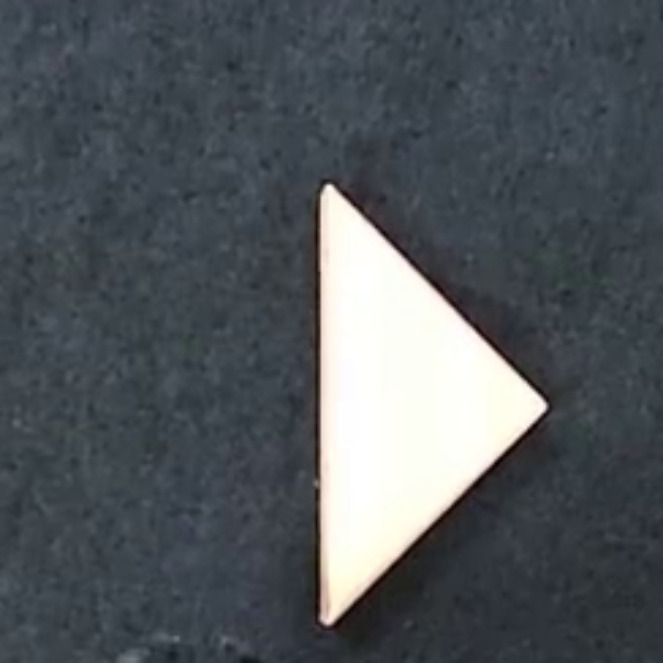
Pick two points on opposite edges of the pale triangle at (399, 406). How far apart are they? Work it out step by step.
True size ≈ 2.6 cm
Endpoints: (319, 406), (547, 406)
Size in pixels = 547 − 319 = 228 px
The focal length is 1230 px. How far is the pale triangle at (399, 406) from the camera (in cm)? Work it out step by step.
Depth = focal length × true size / size in pixels = 1230 × 2.6 / 228 = 14.0 cm
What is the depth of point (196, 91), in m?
0.146
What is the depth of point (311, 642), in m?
0.148
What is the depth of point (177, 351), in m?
0.147
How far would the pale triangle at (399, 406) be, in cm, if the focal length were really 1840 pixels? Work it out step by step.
Depth = focal length × true size / size in pixels = 1840 × 2.6 / 228 = 21.0 cm
